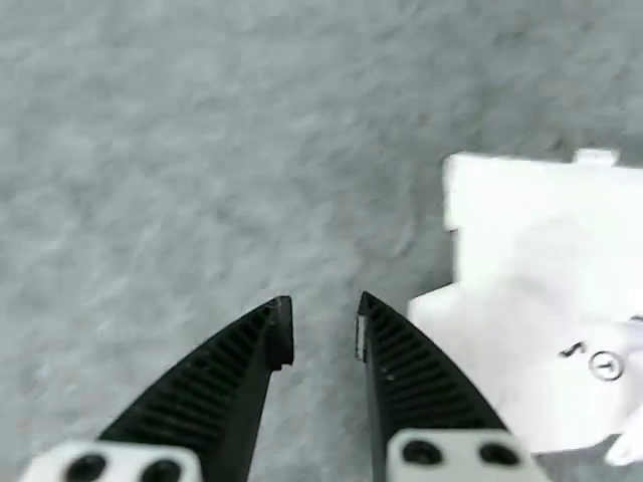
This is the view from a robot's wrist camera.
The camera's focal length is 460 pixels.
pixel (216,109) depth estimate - 0.165 m
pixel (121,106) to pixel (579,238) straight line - 0.172 m
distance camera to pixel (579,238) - 0.168 m
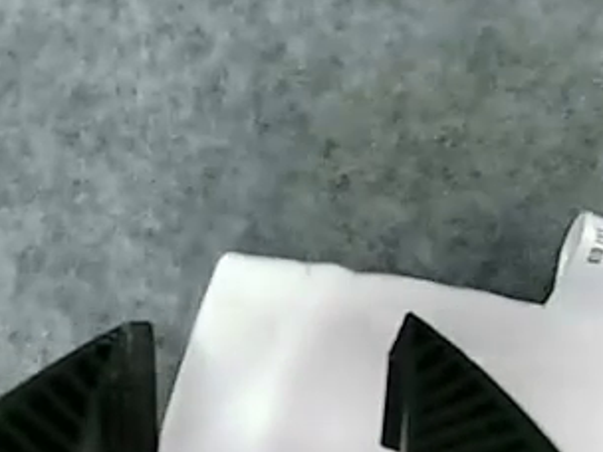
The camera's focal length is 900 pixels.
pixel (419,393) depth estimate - 0.115 m
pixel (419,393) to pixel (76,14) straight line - 0.070 m
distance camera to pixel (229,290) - 0.144 m
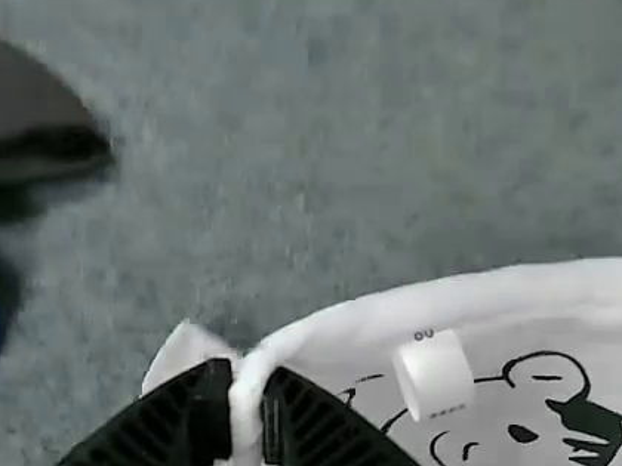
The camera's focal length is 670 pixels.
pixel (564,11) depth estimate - 0.366 m
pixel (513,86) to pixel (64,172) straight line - 0.220 m
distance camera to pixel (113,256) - 0.289 m
